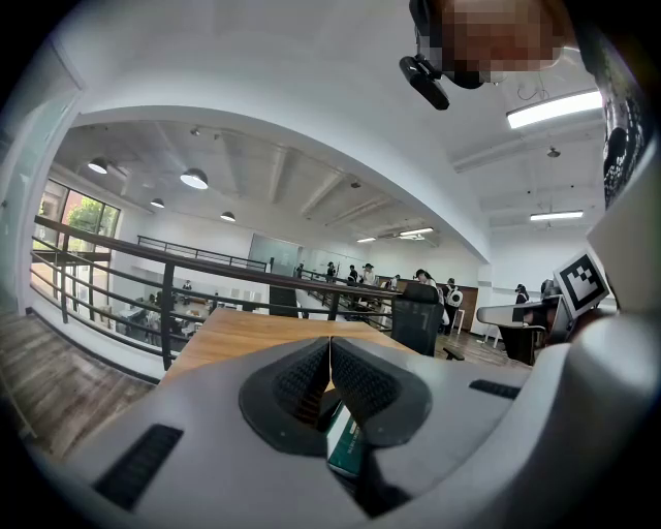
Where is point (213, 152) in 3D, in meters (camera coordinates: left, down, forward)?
(3.071, -2.928, 3.035)

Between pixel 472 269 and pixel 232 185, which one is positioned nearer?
pixel 472 269

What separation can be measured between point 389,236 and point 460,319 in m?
3.59

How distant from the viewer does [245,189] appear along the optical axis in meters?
5.05

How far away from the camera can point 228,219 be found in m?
4.96

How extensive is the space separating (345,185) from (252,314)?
13.924 ft

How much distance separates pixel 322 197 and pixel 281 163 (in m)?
1.81

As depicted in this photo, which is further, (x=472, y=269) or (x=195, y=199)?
(x=195, y=199)

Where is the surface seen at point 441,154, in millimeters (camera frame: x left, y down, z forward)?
(-1940, -1885, 2037)

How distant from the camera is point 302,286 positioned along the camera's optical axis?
1.17 meters

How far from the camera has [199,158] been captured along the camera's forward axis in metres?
3.20

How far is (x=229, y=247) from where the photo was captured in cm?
540.7

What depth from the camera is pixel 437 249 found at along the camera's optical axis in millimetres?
4758

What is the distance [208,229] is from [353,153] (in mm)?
6116

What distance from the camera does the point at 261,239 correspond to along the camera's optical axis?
232.15 inches

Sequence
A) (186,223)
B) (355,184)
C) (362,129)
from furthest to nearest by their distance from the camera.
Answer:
1. (186,223)
2. (355,184)
3. (362,129)

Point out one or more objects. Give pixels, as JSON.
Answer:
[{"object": "packet", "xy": [343, 449]}]

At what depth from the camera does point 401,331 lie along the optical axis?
126.1cm
